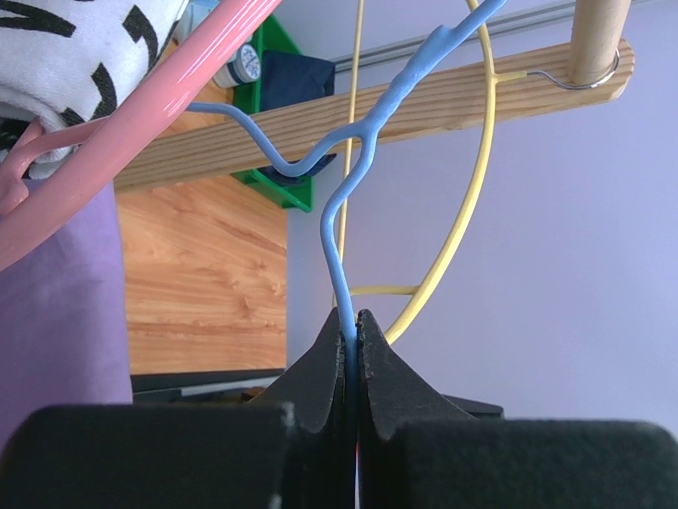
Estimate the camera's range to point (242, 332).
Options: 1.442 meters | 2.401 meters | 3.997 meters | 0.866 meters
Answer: 0.866 meters
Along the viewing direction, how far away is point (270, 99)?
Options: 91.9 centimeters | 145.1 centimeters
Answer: 91.9 centimeters
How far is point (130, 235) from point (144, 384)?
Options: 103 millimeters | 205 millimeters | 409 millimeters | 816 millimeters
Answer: 205 millimeters
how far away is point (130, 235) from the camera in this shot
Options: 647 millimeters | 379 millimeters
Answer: 647 millimeters
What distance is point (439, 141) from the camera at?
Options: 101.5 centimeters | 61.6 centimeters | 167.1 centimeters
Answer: 101.5 centimeters
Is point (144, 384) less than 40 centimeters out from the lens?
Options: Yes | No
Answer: No
